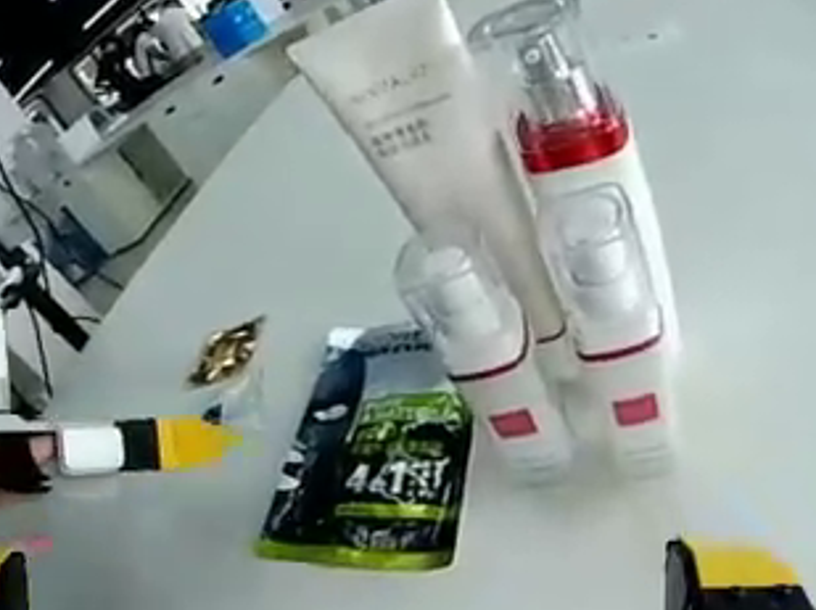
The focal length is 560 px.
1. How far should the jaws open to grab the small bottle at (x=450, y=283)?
29mm
